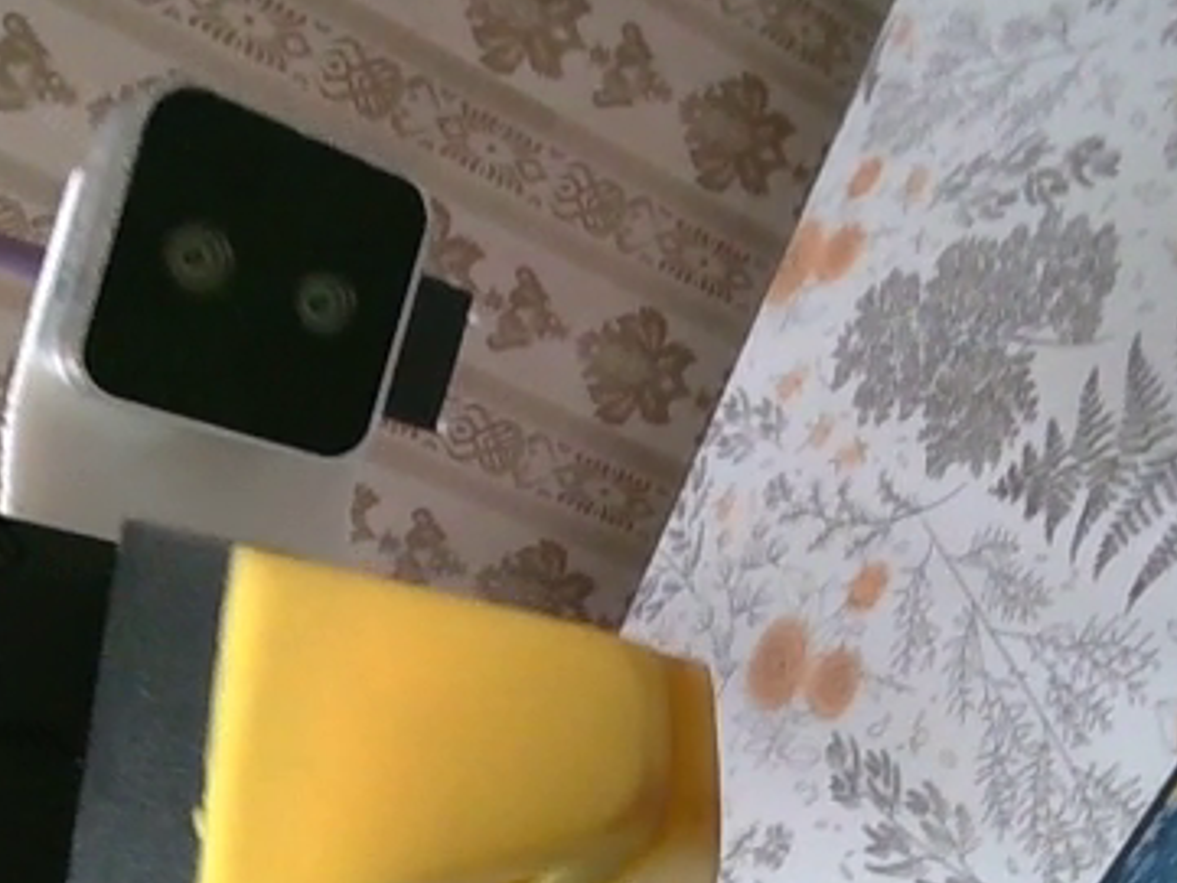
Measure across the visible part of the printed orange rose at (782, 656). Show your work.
Physical span: about 3.7 cm
Opposite edges: (758, 705), (799, 624)
Span in the image = sqrt((799 - 758)^2 + (705 - 624)^2) = 91 px
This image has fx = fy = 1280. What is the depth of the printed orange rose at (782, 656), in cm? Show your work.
Distance from the camera = focal length * physical span / span in the image = 1280 * 3.7 / 91 = 52.0 cm
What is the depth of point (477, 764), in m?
0.10
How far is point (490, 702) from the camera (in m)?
0.10
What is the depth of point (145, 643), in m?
0.12
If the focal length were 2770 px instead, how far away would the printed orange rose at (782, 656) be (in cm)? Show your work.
Distance from the camera = focal length * physical span / span in the image = 2770 * 3.7 / 91 = 112.6 cm
